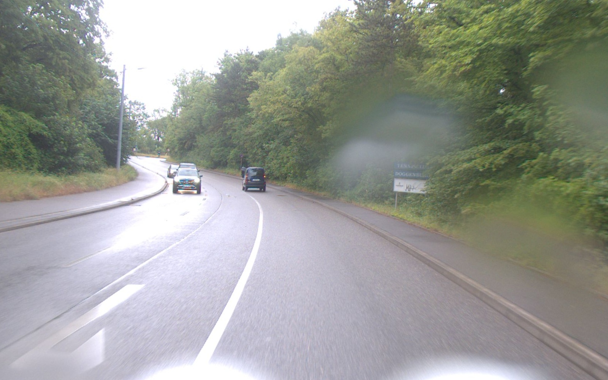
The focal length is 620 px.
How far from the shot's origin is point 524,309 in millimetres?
6812

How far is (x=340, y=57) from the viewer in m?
36.8

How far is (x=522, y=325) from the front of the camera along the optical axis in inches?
259

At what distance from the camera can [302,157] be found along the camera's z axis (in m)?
51.5

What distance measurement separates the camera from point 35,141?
32.7 metres

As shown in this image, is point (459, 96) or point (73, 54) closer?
point (459, 96)

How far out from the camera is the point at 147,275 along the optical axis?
9710 millimetres

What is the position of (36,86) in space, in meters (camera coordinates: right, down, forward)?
(-14.55, -5.34, 34.02)

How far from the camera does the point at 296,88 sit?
4170cm

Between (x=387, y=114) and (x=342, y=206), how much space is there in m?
7.93

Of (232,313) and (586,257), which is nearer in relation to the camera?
(232,313)

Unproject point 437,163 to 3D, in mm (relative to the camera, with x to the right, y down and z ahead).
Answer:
(4244, -808, 19446)

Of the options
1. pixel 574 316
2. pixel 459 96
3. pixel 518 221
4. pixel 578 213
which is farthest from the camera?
pixel 459 96

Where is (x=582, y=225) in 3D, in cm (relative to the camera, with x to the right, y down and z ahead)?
(482, 59, 1054)

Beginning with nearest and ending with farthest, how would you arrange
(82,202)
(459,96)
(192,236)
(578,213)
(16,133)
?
(578,213), (192,236), (459,96), (82,202), (16,133)

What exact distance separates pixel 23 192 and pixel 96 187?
36.4ft

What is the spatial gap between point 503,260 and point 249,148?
201 feet

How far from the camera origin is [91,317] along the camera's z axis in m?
6.72

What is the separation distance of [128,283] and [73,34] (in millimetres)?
37116

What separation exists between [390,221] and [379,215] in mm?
3084

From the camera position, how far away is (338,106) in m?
33.5

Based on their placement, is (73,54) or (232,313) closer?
(232,313)

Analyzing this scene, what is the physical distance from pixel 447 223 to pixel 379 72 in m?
16.2
